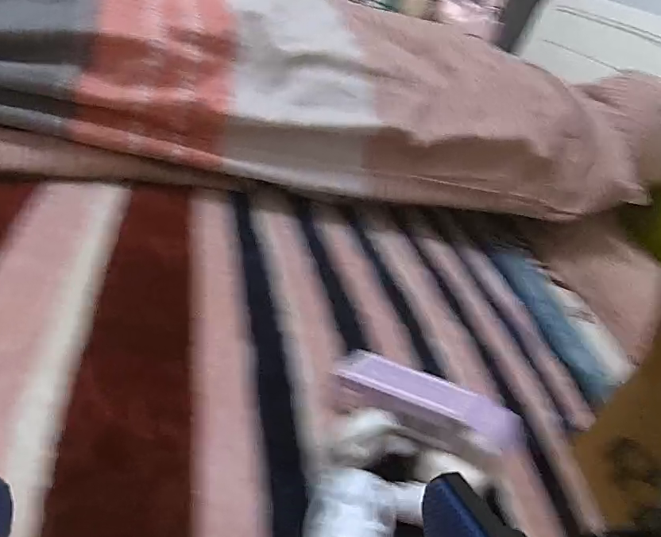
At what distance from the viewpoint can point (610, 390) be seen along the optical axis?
468mm

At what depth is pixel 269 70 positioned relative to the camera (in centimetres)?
50.2

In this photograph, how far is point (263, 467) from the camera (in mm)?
239

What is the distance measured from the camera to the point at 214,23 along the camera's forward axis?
48.6 cm

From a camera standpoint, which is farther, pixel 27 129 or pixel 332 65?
pixel 332 65

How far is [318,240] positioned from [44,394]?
32.4cm

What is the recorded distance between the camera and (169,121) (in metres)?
0.447

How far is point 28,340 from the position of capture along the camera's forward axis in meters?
0.242

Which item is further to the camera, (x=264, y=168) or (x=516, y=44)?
(x=516, y=44)

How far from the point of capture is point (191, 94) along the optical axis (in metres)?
0.456

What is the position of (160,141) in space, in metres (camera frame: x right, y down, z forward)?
(-0.162, -0.130, 0.450)

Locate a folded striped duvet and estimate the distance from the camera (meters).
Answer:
(141,58), 0.431 meters

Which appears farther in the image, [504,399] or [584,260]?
[584,260]

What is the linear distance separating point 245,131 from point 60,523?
0.405 meters

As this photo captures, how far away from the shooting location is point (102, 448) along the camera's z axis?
206mm

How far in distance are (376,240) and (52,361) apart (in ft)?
1.253

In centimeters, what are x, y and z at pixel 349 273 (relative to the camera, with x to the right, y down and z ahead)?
(1.8, 0.5, 45.9)

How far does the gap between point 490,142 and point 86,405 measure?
0.542 m
